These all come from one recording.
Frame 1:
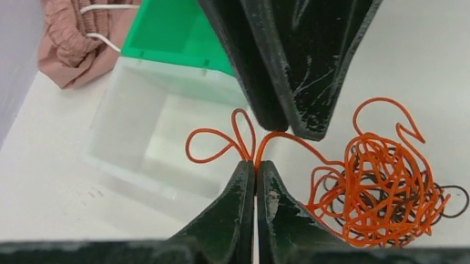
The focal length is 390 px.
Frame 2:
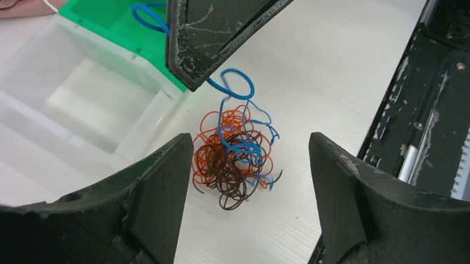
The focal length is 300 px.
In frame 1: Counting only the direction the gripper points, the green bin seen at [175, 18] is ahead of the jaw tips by 311 millimetres.
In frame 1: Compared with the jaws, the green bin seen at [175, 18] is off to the left.
